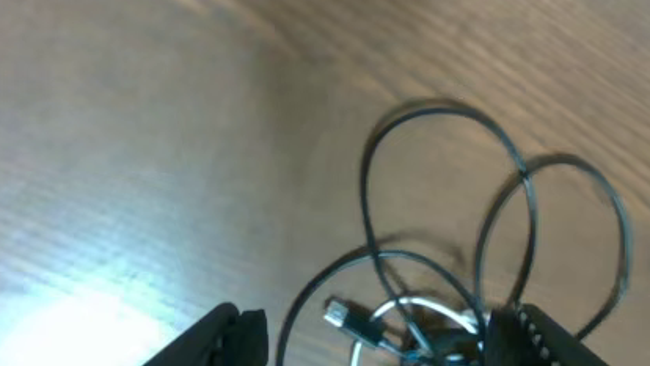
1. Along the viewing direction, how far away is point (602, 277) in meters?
0.38 meters
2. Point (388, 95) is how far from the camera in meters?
0.34 meters
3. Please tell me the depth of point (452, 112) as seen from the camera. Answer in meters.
0.35 meters
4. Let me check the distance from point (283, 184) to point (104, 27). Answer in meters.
0.14 meters
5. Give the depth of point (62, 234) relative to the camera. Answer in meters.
0.30 meters
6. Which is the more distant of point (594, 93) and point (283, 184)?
point (594, 93)
